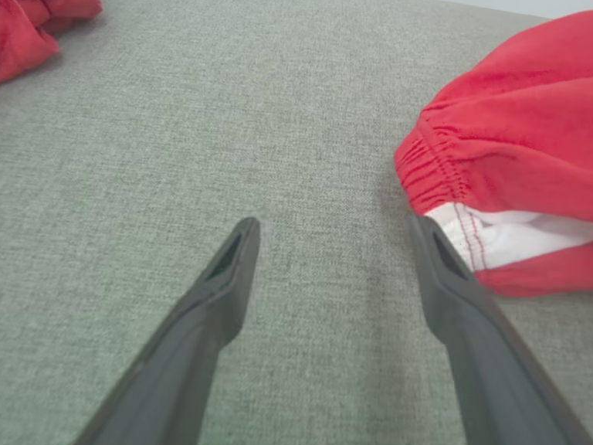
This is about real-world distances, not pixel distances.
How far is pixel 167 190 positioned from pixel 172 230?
2.0 cm

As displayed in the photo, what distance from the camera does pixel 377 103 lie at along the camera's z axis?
19.8cm

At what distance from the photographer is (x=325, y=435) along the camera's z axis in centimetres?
11.1

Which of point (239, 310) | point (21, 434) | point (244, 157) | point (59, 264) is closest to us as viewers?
point (239, 310)

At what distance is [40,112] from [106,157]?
0.161ft

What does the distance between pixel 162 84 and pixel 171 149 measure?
5.2 centimetres

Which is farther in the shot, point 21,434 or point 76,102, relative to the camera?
point 76,102

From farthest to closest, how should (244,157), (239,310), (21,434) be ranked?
(244,157) → (21,434) → (239,310)

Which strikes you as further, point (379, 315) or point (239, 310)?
point (379, 315)

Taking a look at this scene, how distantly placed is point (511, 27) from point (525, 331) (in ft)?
0.91

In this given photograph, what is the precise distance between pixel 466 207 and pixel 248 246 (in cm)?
7.7

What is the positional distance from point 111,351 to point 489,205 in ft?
0.44

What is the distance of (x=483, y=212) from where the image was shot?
0.12 metres

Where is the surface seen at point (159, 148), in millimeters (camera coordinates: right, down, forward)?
(-60, -33, 171)

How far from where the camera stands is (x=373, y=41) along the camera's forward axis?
0.25 m

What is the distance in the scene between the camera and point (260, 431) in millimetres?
111

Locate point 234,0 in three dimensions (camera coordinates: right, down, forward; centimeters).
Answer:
(-4.6, -16.7, 28.2)

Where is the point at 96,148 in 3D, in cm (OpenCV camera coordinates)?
(-8.7, -3.2, 17.0)

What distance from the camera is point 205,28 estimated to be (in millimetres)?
244

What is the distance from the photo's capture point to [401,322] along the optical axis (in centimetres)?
12.9

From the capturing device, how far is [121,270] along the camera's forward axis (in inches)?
5.40

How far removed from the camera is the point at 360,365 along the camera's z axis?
121 millimetres

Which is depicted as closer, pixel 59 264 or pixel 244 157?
pixel 59 264
